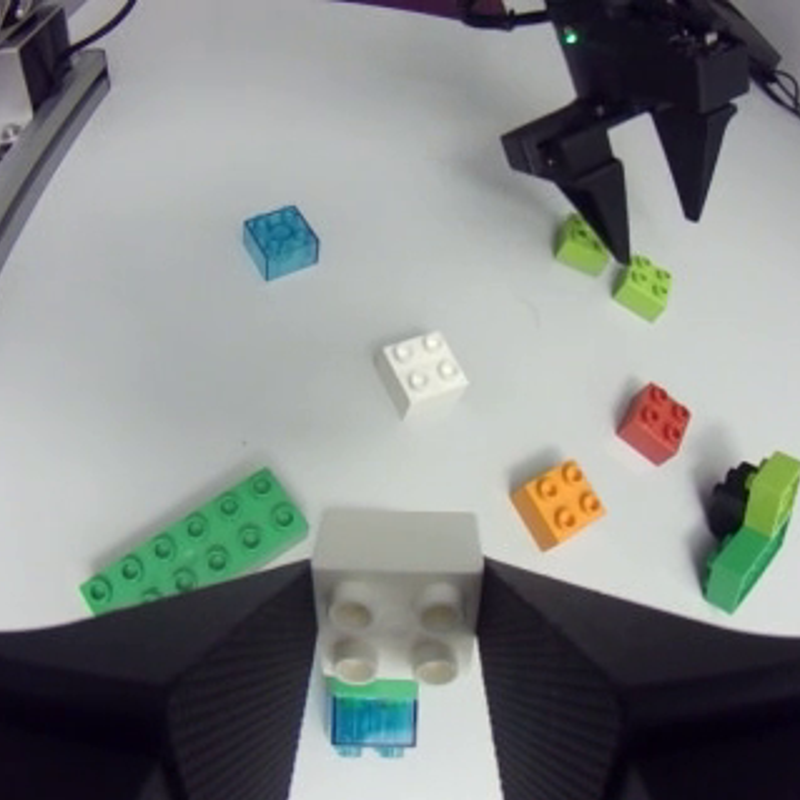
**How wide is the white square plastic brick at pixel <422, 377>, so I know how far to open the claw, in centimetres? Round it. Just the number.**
3

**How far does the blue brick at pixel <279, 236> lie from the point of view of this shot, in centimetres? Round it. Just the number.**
28

